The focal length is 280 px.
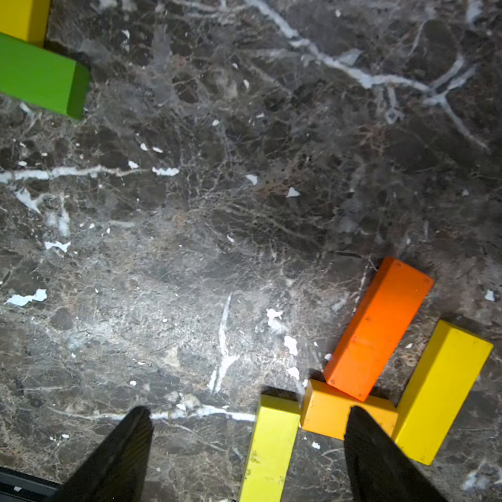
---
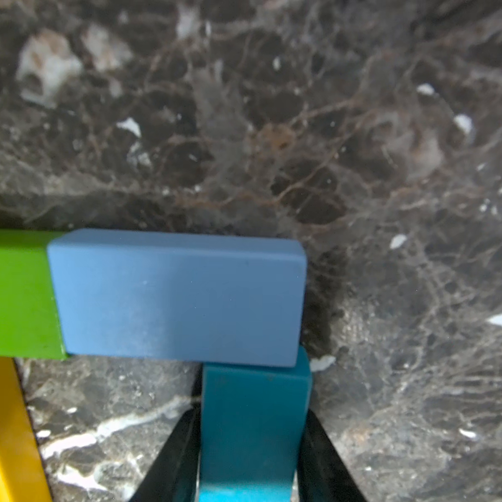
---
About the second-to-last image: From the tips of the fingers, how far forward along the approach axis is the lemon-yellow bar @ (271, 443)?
0.060 m
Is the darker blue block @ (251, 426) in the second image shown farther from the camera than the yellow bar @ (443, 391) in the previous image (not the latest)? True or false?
False
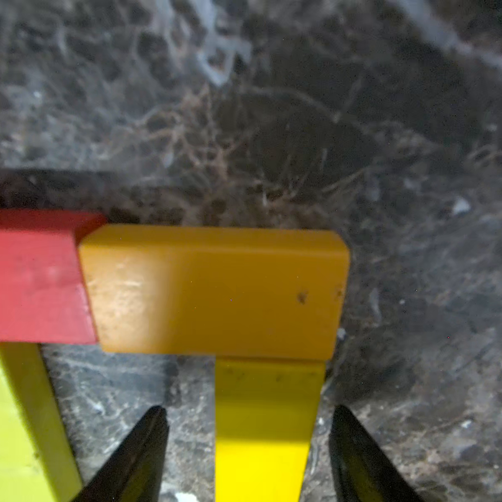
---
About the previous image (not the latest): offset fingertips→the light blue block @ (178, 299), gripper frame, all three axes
Left: 0.016 m, then up: 0.049 m, then back: 0.007 m
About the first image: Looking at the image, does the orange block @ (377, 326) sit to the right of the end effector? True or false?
True
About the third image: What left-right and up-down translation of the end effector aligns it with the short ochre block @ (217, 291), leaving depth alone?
Left: 0.007 m, then up: 0.050 m
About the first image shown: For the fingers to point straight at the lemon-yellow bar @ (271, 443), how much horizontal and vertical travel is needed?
Right: 0.018 m, then down: 0.110 m
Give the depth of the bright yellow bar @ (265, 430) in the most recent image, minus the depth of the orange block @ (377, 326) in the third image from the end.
-0.100 m
